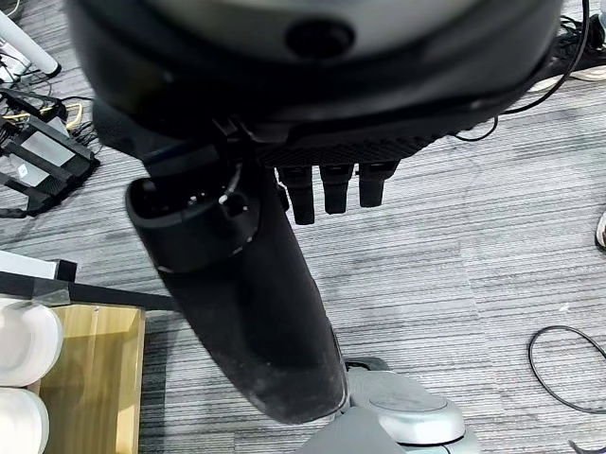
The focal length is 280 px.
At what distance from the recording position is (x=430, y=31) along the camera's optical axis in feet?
0.143

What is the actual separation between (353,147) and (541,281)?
630mm

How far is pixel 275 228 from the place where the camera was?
7.4cm

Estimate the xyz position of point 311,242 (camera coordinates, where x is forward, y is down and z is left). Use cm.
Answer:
(62.8, 1.5, -2.3)

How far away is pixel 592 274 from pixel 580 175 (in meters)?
0.200

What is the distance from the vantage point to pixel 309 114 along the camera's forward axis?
54 mm

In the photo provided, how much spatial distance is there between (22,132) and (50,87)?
290 mm

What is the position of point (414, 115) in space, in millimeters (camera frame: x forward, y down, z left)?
(54, -23, -21)

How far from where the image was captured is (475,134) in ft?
2.084

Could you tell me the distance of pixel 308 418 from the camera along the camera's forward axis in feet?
0.346

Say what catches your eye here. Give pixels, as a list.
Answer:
- grey floor [454,265]

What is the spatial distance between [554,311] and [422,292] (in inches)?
8.60

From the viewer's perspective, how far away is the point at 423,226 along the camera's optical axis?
0.597m

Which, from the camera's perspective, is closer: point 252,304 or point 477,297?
point 252,304

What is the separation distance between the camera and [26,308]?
0.336m

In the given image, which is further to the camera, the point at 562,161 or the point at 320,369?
the point at 562,161

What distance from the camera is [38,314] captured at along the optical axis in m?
0.339

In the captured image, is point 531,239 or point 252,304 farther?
point 531,239
